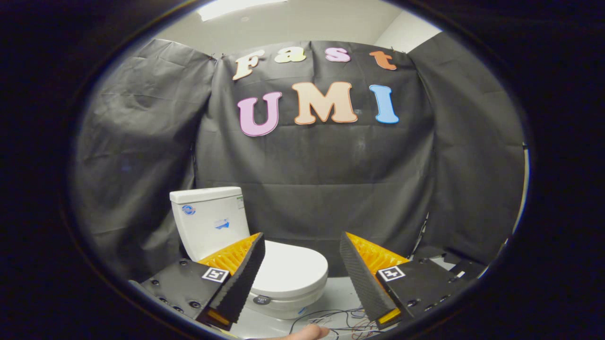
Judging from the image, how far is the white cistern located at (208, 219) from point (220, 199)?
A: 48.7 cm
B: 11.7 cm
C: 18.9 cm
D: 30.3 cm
B: 11.7 cm
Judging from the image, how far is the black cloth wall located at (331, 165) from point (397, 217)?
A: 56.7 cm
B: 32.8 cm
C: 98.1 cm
A: 56.7 cm
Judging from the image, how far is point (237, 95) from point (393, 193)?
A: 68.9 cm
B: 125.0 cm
B: 125.0 cm
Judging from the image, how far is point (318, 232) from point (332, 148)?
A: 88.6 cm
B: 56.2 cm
B: 56.2 cm
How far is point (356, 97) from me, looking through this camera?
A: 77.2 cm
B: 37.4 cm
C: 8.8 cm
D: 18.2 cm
A: 77.2 cm
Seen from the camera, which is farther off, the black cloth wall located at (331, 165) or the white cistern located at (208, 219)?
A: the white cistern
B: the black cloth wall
B: the black cloth wall
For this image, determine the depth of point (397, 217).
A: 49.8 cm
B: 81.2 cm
B: 81.2 cm
